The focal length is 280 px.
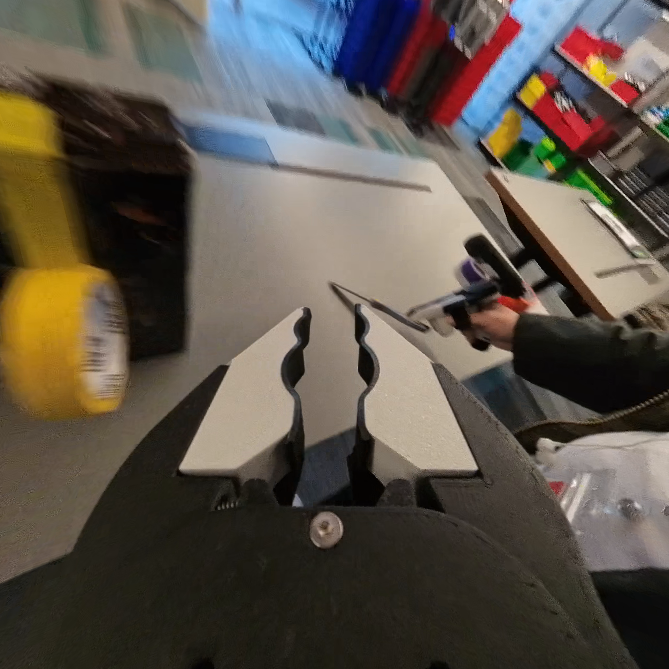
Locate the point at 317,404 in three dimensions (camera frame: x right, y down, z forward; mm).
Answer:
(-24, 101, 405)

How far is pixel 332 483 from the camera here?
1.078m

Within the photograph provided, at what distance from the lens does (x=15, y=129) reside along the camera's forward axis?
13.0cm

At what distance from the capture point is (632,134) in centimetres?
323.2

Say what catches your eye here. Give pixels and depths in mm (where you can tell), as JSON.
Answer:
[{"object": "scissors", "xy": [376, 306]}, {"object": "worktop", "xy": [308, 224], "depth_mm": 588}, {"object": "dark box", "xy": [141, 202], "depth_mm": 172}, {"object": "clear plastic bag", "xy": [608, 481]}]

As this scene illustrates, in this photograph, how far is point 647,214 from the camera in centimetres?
292.9

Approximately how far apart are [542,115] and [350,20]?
248.4cm

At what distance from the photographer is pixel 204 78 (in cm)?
208.9

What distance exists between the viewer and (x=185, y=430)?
0.239 feet

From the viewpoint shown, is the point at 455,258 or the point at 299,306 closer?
the point at 299,306

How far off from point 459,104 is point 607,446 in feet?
16.349

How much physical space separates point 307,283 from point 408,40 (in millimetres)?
4361

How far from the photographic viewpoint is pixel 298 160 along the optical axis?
68.9cm

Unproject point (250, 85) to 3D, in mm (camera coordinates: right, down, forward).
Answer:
(-691, -2050, 2314)

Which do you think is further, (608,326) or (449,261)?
(449,261)

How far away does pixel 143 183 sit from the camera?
163 millimetres

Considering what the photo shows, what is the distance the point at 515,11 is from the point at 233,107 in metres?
4.455

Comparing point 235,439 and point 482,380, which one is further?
point 482,380
